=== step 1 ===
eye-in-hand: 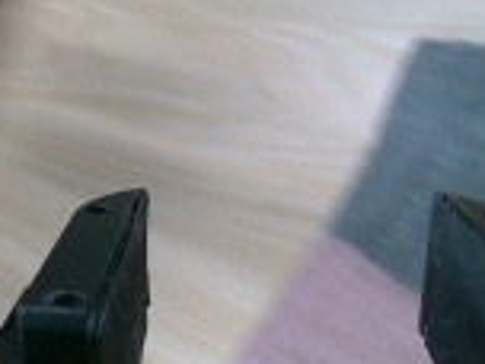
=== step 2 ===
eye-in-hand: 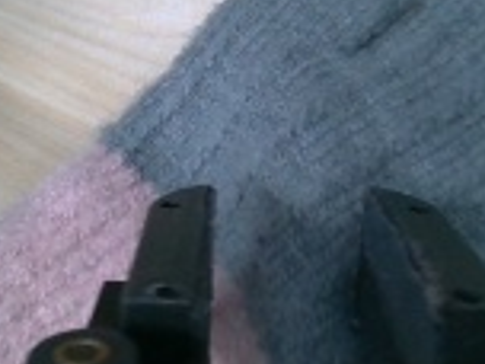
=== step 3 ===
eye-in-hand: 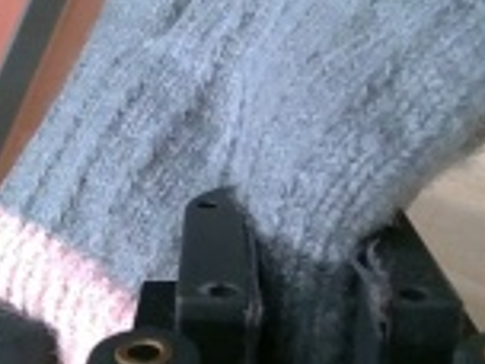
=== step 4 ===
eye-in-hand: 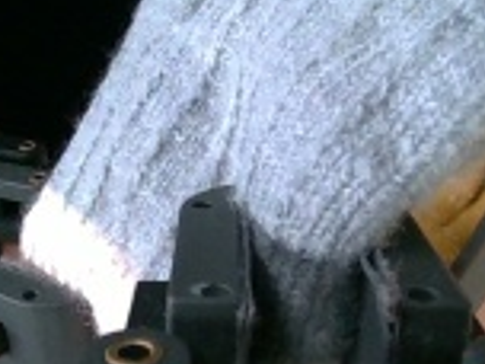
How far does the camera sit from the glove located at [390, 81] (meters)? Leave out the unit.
0.087
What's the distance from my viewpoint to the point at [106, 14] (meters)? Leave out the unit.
0.934
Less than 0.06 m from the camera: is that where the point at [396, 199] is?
no
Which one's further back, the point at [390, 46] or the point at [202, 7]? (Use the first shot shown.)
point at [202, 7]
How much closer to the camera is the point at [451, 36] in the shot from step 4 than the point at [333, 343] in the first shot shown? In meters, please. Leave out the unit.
0.094
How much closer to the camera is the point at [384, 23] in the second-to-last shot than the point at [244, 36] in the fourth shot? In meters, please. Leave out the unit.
0.021
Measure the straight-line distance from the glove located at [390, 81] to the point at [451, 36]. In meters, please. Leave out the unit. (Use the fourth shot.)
0.009
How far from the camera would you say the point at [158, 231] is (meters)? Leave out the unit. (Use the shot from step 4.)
0.128
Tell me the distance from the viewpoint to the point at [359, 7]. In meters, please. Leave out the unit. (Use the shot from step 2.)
0.121
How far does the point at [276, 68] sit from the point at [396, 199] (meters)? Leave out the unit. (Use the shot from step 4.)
0.027
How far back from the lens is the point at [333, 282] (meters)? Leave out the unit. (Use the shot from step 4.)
0.089
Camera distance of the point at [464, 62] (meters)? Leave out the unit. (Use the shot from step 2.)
0.110
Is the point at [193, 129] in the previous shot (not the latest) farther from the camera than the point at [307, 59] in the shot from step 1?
no
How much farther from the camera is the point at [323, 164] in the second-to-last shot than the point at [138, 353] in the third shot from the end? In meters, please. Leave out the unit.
0.022
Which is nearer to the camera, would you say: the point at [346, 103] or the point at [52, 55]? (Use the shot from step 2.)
point at [346, 103]
